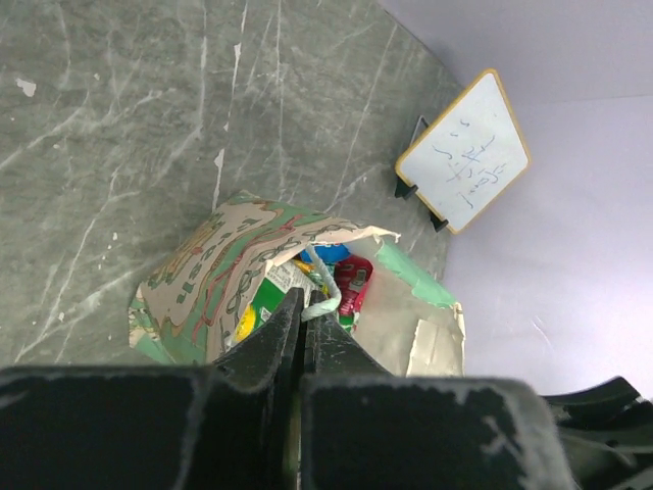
Input: is the camera less than 34 centimeters away from the spot at (384, 48)
Output: no
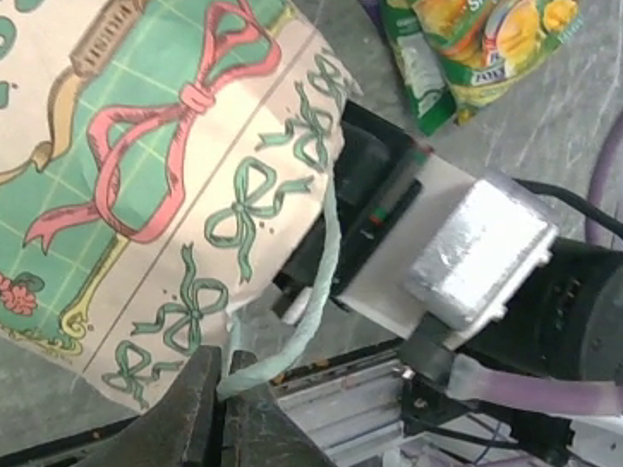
Input: is the camera less than 40 centimeters away from the spot at (435, 248)
Output: yes
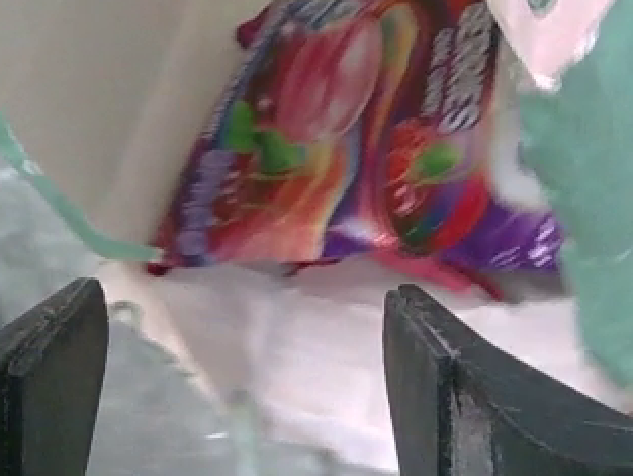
Input: is the camera less than 20 centimeters away from the spot at (267, 55)
Output: no
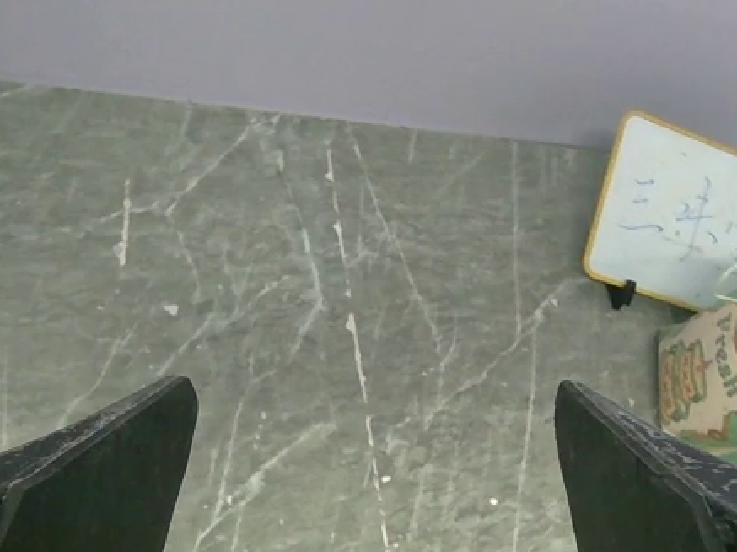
Input: is the camera less than 30 centimeters away from the spot at (201, 463)
Output: no
